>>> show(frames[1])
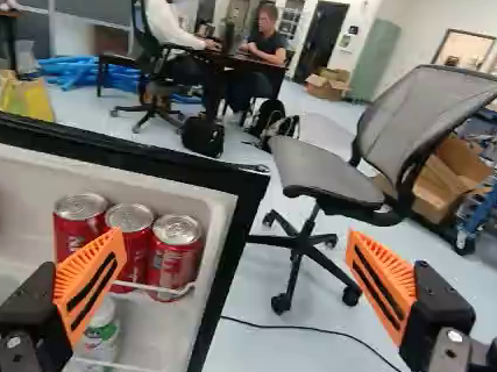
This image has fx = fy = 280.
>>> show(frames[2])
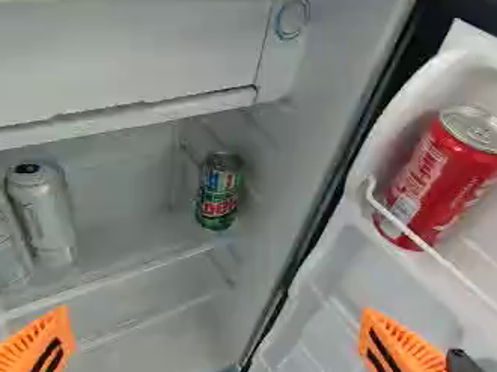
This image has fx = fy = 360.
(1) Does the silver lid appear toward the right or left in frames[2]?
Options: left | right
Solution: right
